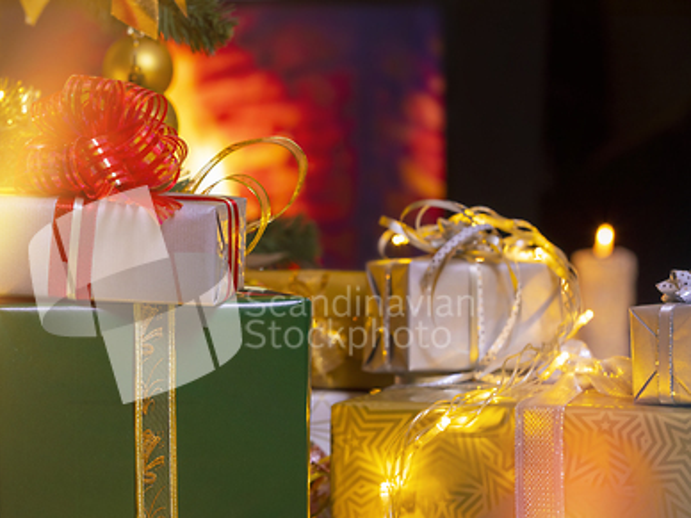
Query: Work out which of the gold wrapped present located at (332, 323) and the red bow located at (105, 141) is closer to the camera.
Result: The red bow
Query: Judging by the image, how wide do you think the red bow located at (105, 141) is in centimetres?
Result: Around 10.6 cm
Query: Does the lit candle fit in 8 cm of space side to side?
Result: Yes
